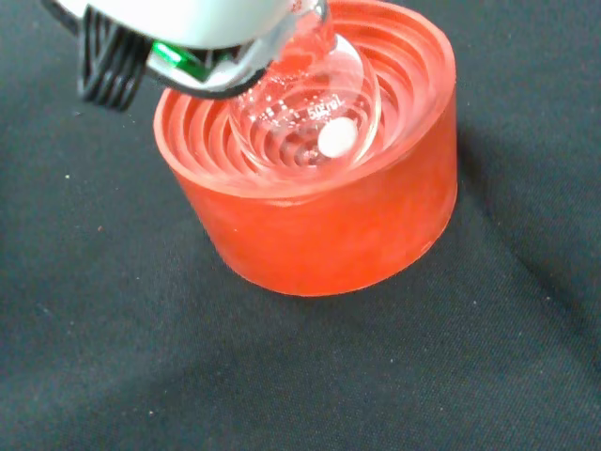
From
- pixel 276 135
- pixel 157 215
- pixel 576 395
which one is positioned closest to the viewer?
pixel 576 395

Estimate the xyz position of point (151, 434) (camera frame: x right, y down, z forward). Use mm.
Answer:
(-44, 61, 168)

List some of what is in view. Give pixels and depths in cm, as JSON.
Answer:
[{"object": "small white stir bar", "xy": [337, 138], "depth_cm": 16.6}, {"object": "stand", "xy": [329, 225], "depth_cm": 15.9}, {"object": "flask", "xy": [306, 113], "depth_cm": 16.6}]

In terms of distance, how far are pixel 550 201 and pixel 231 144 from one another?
107 mm

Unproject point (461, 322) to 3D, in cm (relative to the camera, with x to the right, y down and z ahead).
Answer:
(4.6, 2.8, 16.9)

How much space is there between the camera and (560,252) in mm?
177

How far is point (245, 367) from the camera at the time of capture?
0.175 meters

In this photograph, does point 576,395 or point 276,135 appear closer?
point 576,395

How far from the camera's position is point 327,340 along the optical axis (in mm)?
175

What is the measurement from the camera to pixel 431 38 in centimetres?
17.8

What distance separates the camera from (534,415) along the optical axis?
148 millimetres

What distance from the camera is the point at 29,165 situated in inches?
10.51

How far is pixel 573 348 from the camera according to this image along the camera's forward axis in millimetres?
157

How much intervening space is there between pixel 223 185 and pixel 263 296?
4.8 cm

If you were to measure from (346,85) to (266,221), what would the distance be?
0.153 feet

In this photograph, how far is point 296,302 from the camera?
0.186 meters

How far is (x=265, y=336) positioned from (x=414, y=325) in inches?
1.83

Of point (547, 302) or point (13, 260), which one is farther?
point (13, 260)
